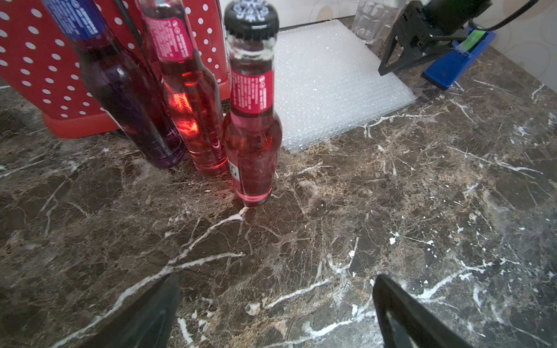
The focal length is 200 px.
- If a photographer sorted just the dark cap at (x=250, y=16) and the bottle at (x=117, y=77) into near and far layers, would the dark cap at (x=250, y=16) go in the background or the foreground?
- The foreground
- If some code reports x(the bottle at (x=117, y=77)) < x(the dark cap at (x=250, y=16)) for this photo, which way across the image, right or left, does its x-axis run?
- Right
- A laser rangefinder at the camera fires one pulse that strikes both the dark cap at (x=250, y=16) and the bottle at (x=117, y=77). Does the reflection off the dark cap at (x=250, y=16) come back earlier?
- Yes
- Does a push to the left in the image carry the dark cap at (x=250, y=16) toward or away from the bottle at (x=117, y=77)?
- Toward
